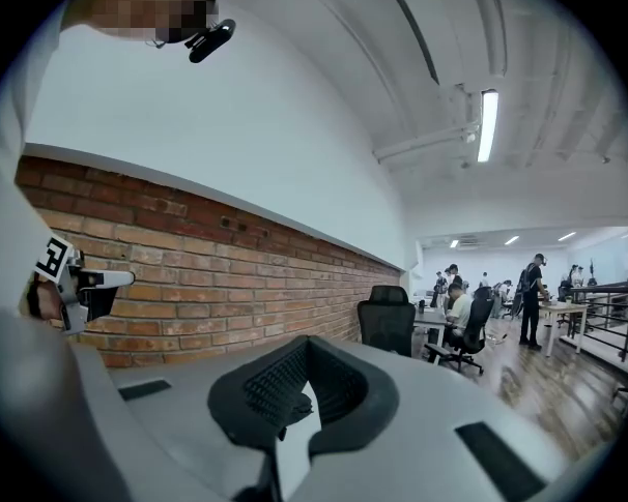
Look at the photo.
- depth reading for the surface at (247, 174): 0.51 m
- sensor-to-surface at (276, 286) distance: 0.73 m
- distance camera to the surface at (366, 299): 1.50 m
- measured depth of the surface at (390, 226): 1.87 m
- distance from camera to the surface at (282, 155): 0.63 m
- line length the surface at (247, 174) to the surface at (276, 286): 0.51 m
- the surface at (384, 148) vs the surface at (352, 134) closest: the surface at (352, 134)
